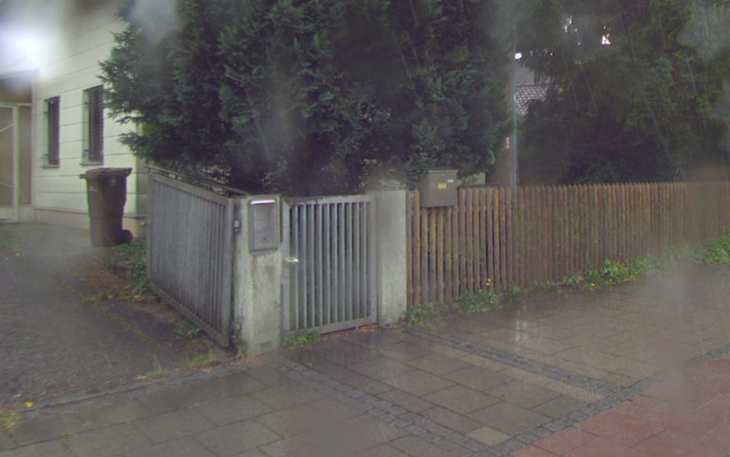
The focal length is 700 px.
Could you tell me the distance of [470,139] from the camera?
22.7ft

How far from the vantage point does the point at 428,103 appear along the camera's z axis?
239 inches

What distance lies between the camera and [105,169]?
1021 cm

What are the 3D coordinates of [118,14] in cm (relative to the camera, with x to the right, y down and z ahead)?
(-231, -192, 647)

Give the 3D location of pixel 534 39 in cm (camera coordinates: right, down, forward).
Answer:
(298, -318, 1207)

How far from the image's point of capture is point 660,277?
841 cm

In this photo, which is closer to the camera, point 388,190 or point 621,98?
point 388,190

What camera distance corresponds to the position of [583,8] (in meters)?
10.7

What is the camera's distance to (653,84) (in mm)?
9955

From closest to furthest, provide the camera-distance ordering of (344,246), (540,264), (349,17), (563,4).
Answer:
1. (349,17)
2. (344,246)
3. (540,264)
4. (563,4)

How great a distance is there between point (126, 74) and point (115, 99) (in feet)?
0.86

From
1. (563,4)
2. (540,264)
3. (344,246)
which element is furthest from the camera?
(563,4)

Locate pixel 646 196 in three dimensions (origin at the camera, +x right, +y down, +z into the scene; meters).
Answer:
(3.46, -0.37, 8.58)

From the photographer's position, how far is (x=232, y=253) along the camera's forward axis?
16.5 feet

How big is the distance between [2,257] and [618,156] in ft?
41.3

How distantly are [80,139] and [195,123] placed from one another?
5242 mm

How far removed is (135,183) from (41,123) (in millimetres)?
4048

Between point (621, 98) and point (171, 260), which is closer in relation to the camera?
point (171, 260)

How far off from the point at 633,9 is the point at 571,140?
335 cm

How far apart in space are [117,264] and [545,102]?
9.82 meters

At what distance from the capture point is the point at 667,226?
8.93 m

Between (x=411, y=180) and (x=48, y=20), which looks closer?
(x=411, y=180)

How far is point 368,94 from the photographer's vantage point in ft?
19.0
